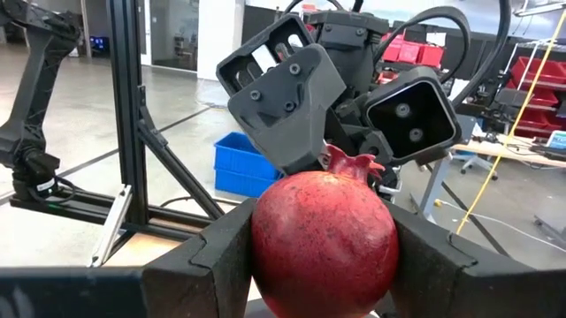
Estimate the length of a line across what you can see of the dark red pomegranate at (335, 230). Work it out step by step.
True size ≈ 4.1 cm
Edge pixels: (252, 230), (396, 230)
Size in pixels = 396 - 252 = 144 px
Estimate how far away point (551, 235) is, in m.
2.477
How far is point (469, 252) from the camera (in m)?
0.063
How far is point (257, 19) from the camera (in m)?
4.533
